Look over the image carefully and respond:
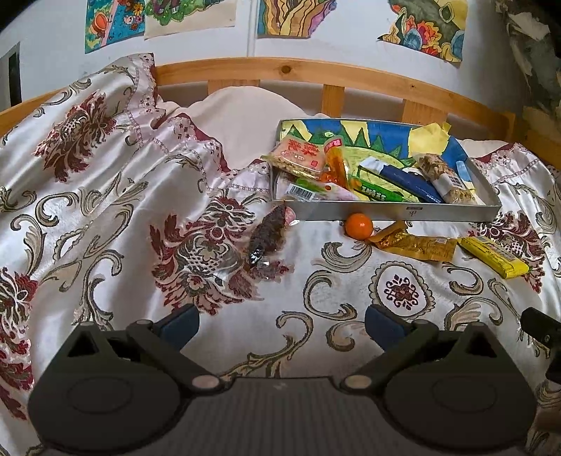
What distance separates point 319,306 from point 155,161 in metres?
0.301

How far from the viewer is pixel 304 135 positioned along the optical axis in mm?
465

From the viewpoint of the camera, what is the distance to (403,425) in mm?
42

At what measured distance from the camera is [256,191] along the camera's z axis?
1.206 feet

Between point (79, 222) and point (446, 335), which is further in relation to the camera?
point (79, 222)

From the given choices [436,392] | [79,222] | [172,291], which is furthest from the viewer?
[79,222]

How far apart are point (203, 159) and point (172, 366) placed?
0.352 metres

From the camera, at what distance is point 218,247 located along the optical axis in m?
0.273

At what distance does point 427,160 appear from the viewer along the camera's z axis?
0.367 meters

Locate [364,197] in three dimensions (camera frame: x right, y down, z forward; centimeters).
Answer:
(11.7, -6.7, 35.4)

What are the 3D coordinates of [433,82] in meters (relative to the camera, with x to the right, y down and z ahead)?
(0.381, -0.408, 0.479)

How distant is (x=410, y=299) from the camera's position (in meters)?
0.222

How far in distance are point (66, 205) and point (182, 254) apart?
189mm

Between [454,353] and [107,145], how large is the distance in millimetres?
468

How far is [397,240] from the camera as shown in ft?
0.933

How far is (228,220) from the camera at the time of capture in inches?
12.25

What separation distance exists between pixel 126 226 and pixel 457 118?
0.701 meters

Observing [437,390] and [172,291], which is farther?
[172,291]

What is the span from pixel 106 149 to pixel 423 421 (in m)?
0.461

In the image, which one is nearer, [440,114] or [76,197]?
[76,197]

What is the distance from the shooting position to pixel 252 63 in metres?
0.460

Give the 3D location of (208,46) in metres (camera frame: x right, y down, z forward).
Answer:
(-0.181, -0.484, 0.483)

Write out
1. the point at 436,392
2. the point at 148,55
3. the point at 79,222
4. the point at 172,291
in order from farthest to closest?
the point at 148,55 > the point at 79,222 > the point at 172,291 > the point at 436,392
